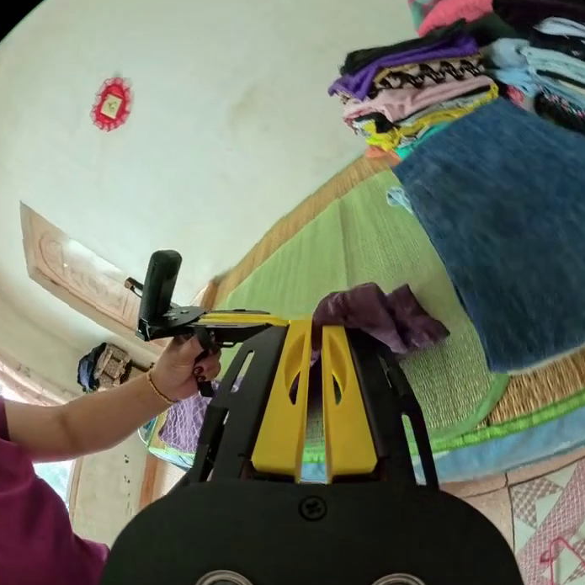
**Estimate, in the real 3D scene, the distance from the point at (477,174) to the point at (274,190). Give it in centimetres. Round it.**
154

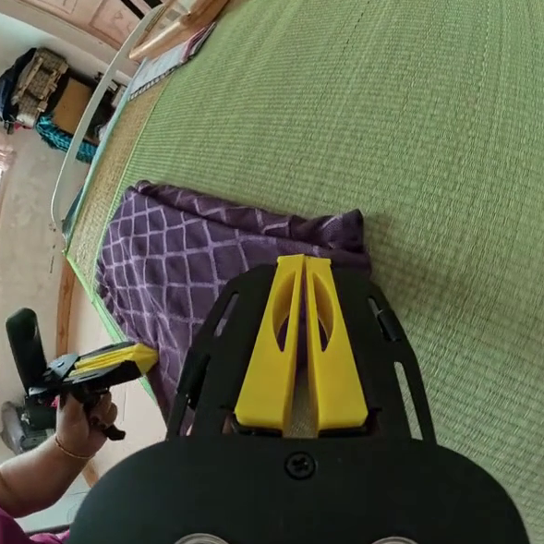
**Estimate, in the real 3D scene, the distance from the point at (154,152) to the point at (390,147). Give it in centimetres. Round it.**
70

